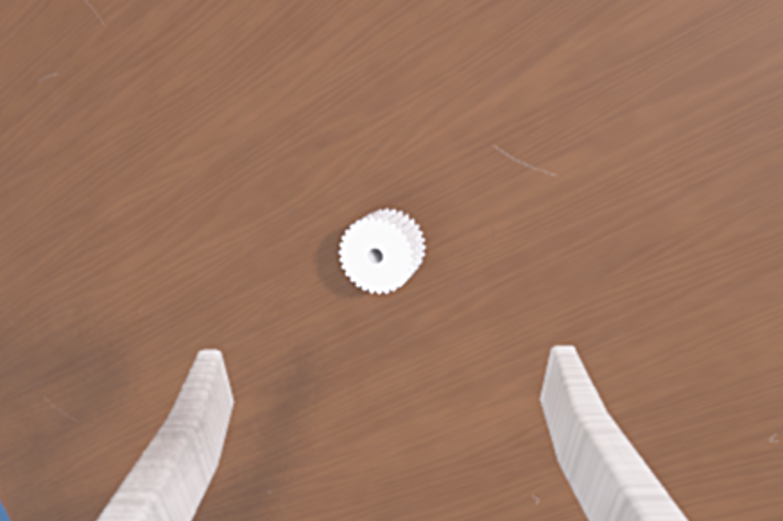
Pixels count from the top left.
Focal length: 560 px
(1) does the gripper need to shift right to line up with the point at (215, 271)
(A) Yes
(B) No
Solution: B
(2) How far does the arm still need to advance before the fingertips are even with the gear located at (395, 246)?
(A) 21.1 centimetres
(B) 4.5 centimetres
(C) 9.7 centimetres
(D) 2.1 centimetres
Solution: C
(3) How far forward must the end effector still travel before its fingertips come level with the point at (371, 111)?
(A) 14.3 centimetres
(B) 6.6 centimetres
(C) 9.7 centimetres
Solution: A
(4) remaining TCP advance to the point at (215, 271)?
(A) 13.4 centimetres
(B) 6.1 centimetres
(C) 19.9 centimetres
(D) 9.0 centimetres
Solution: A
